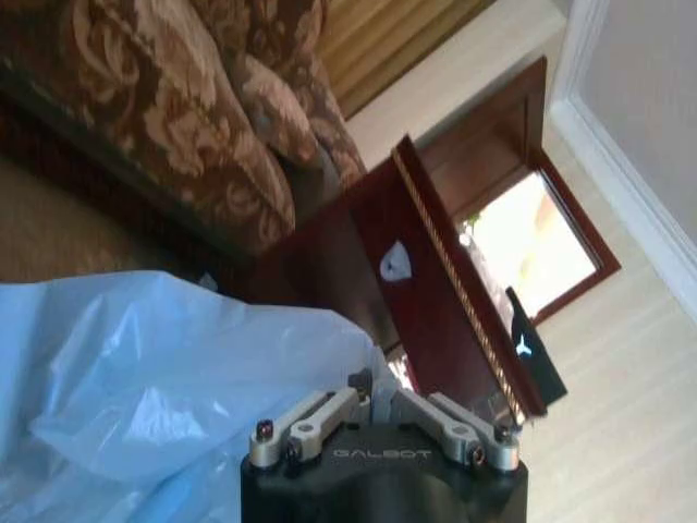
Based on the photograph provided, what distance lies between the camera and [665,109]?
95.28 inches

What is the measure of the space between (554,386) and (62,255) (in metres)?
1.566

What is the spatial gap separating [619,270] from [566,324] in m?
0.527

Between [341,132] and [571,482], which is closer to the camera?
[341,132]

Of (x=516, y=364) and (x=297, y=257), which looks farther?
(x=297, y=257)

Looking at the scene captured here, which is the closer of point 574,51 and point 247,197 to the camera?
point 247,197

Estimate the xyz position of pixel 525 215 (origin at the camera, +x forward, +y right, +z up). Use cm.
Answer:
(320.8, 156.1, 33.4)

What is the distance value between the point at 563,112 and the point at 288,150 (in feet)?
10.049

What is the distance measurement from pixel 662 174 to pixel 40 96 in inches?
141.20

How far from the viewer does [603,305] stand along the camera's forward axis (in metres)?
2.768

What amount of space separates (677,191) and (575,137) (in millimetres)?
826

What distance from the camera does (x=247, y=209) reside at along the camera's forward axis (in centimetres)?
107.3

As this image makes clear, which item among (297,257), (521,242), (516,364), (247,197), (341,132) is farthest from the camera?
(521,242)

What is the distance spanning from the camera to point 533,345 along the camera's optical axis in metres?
1.376

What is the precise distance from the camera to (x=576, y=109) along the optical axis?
10.670 ft

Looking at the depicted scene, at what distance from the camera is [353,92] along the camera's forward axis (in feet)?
11.321

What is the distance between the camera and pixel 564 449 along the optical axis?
2.558 meters

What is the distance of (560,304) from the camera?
9.356ft

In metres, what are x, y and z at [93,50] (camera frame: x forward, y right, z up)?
(0.629, -0.465, 0.286)

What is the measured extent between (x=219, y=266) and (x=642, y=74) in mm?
2947

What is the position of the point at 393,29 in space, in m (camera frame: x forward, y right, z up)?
(3.195, 0.364, 1.587)

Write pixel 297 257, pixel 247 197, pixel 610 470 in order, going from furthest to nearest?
pixel 610 470
pixel 247 197
pixel 297 257

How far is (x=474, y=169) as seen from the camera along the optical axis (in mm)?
2980
